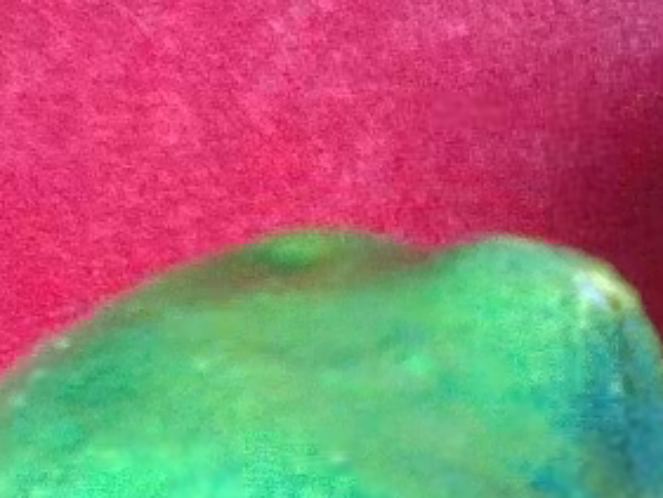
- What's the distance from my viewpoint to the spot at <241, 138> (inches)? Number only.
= 9.7
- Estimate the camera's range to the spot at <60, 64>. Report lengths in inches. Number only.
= 9.4
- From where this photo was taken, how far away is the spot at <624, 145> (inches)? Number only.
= 9.8
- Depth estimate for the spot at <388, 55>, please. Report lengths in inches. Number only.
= 9.5
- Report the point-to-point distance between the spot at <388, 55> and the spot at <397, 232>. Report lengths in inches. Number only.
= 1.3
